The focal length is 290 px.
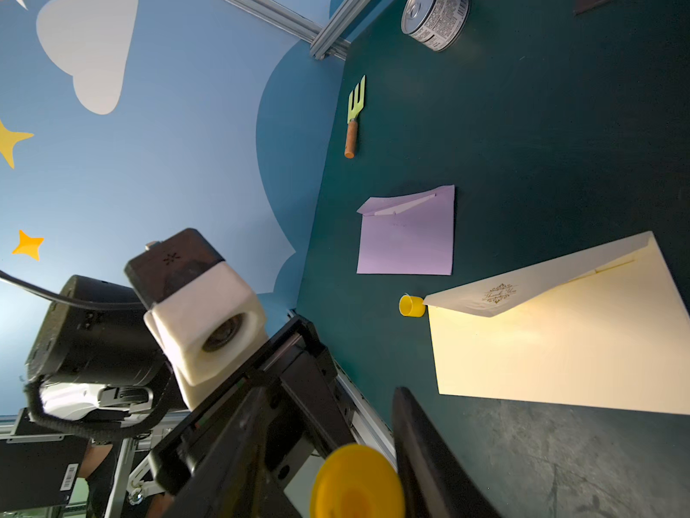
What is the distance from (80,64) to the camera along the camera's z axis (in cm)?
52.6

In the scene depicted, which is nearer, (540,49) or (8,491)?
(540,49)

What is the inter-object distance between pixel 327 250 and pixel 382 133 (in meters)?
0.265

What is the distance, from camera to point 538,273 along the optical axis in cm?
29.1

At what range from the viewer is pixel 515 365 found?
29.8 cm

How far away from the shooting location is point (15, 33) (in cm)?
47.6

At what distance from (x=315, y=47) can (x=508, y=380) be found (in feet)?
2.515

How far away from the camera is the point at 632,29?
25.1 cm

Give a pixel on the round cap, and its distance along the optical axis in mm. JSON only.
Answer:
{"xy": [412, 305], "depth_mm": 398}

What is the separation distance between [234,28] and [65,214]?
1.774 ft

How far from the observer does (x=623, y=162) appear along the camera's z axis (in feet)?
0.812

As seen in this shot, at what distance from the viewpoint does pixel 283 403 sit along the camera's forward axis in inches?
6.36

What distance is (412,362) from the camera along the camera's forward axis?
1.339ft

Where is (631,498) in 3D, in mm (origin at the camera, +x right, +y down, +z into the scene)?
(193, 152, 225)

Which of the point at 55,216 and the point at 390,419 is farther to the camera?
the point at 55,216

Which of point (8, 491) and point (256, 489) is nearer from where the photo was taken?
point (256, 489)

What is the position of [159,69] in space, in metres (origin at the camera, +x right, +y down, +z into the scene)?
(-0.411, -0.391, 0.587)

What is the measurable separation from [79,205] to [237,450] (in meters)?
0.755
